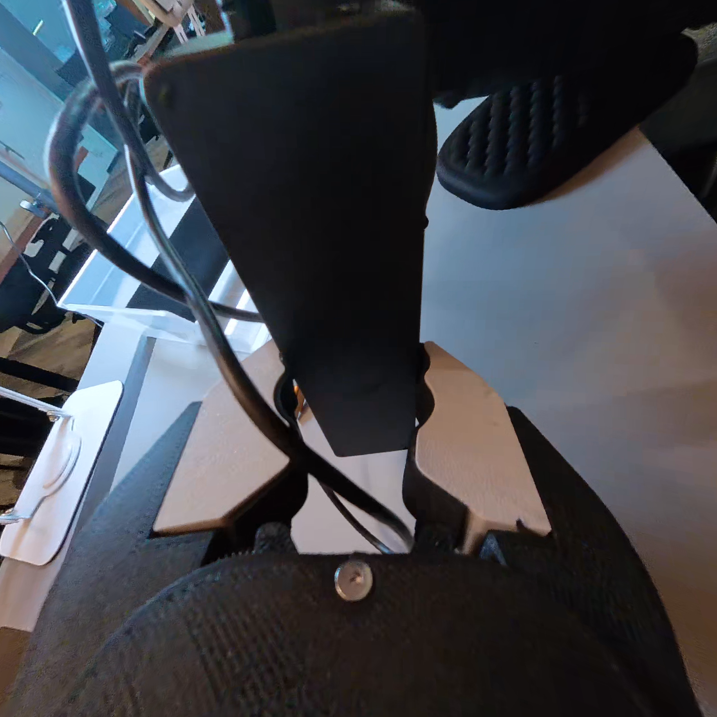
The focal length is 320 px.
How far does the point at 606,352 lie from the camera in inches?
7.30

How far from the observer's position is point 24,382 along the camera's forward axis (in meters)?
2.609

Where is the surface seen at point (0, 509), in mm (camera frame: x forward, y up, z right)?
(1798, -875, -2071)

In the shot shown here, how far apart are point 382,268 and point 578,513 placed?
2.72 inches

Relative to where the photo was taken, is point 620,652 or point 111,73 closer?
point 620,652

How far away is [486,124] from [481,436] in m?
0.321

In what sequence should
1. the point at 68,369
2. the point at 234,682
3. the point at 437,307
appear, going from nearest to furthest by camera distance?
the point at 234,682
the point at 437,307
the point at 68,369

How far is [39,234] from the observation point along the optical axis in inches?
62.31

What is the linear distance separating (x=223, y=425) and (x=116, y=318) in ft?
1.263

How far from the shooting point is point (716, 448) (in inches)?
5.81

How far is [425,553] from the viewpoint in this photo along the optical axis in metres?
0.055

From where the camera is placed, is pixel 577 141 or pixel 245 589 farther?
pixel 577 141

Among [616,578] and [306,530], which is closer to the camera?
[616,578]

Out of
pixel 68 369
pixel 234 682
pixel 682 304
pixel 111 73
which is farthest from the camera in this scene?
pixel 68 369

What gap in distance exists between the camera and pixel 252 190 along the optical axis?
65 millimetres

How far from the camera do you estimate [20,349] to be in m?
3.158

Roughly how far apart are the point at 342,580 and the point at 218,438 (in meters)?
0.046

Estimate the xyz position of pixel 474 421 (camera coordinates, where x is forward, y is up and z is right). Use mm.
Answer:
(85, -17, 31)

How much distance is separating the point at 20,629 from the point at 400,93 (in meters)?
0.560

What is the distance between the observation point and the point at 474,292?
0.801 feet

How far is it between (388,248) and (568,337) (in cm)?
17.4

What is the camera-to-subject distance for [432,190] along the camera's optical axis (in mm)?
314

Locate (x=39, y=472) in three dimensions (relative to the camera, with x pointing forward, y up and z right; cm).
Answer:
(43.7, -16.0, -44.7)
